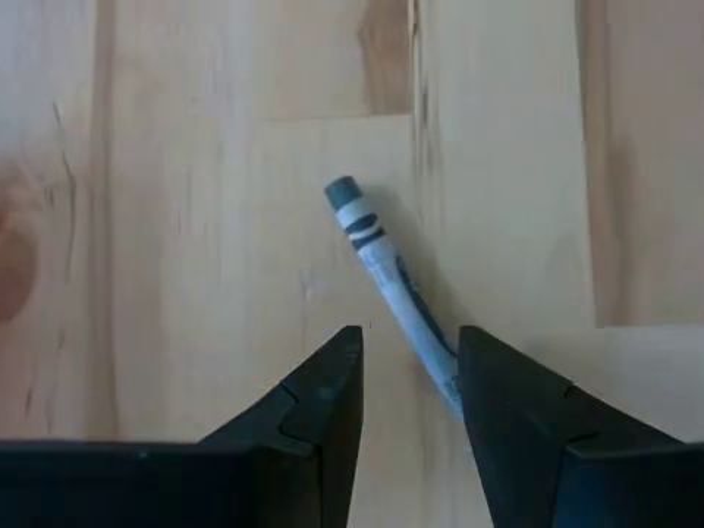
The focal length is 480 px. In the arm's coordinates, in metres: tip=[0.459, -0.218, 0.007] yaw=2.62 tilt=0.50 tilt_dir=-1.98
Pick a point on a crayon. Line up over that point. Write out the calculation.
Crayon: pixel (385, 272)
Going straight down, the gripper lands at: (416, 350)
Offset right in the image: about -0.007 m
Offset up in the image: about 0.019 m
Image right, in the arm's axes = (cos(yaw), sin(yaw)) = (cos(2.62), sin(2.62)) = (-0.867, 0.498)
Image up, in the arm's axes = (-sin(yaw), cos(yaw)) = (-0.498, -0.867)
Move = offset right * image right + offset up * image up = -0.007 * (-0.867, 0.498) + 0.019 * (-0.498, -0.867) = (-0.003, -0.020) m
New position = tip + move = (0.459, -0.218) + (-0.003, -0.020) = (0.456, -0.238) m
Length of the move = sqrt((-0.003)^2 + (-0.020)^2) = 0.02022 m
Lined up already (within 0.02 m)? 0.02022 >= 0.02, so no
